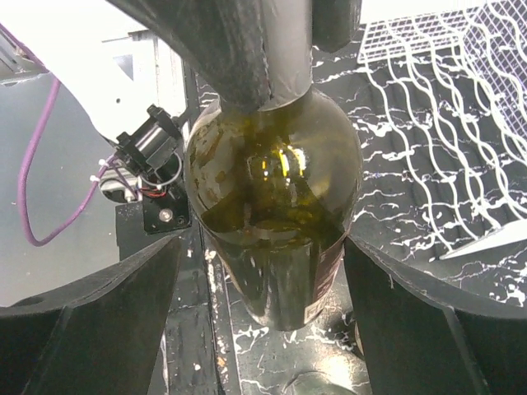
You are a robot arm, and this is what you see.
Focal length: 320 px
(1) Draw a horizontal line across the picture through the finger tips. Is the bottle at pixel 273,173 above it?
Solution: yes
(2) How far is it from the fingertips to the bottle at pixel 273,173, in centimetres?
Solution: 5.8 cm
